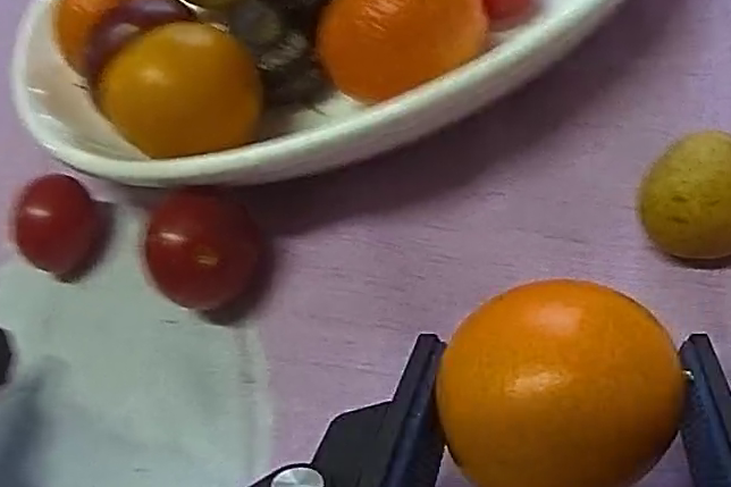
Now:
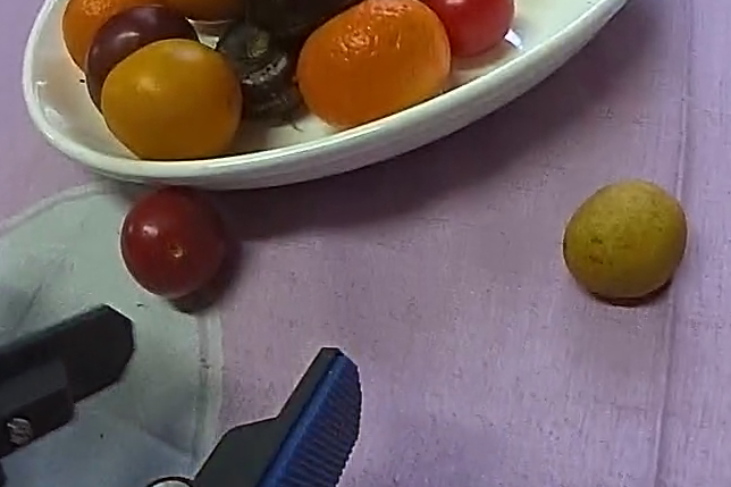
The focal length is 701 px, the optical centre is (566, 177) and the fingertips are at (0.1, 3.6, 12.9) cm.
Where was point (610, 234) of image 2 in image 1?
[694, 190]
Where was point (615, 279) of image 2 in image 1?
[702, 239]
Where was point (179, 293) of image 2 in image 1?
[212, 304]
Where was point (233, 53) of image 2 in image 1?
[243, 36]
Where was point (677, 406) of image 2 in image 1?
out of view
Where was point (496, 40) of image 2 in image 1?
out of view
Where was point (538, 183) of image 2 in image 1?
[595, 145]
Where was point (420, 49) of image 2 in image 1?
[454, 9]
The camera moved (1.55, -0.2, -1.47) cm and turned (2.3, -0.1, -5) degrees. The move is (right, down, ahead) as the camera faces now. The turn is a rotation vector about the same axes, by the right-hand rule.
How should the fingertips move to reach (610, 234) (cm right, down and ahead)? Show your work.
Match in image 1: (694, 190)
Lens distortion: small
With the camera's turn undone = (694, 190) rotated by (-2.3, 0.1, 5) degrees = (693, 229)
Disparity in x = 693 − 610 = 83 px
Pixels from centre = 693 − 566 = 127 px
Depth = (focal length × move right − pixels from centre × move ahead) / disparity = (701 × 1.55 − 127 × (-1.47)) / 83 = (1086.55 − (-186.69)) / 83 = 1273.24 / 83 = 15.3 cm
Right of the camera = (x − centre x) × depth / focal length = (610 − 566) × 15.3 / 701 = 1.0 cm
Down from the camera = (y − centre y) × depth / focal length = (234 − 177) × 15.3 / 701 = 1.2 cm
Offset = (right, down, depth) − fingertips = (1.0, 1.2, 15.3) − (0.1, 3.6, 12.9) = (0.9, -2.4, 2.4) cm
Between the fingers? no
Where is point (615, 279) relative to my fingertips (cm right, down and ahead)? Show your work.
Match in image 1: (702, 239)
Lens distortion: small
With the camera's turn undone = (702, 239) rotated by (-2.3, 0.1, 5) degrees = (697, 279)
Disparity in x = 697 − 615 = 82 px
Pixels from centre = 697 − 566 = 131 px
Depth = (focal length × move right − pixels from centre × move ahead) / disparity = (701 × 1.55 − 131 × (-1.47)) / 82 = (1086.55 − (-192.57)) / 82 = 1279.12 / 82 = 15.6 cm
Right of the camera = (x − centre x) × depth / focal length = (615 − 566) × 15.6 / 701 = 1.1 cm
Down from the camera = (y − centre y) × depth / focal length = (279 − 177) × 15.6 / 701 = 2.3 cm
Offset = (right, down, depth) − fingertips = (1.1, 2.3, 15.6) − (0.1, 3.6, 12.9) = (1.0, -1.3, 2.7) cm
Between the fingers? no
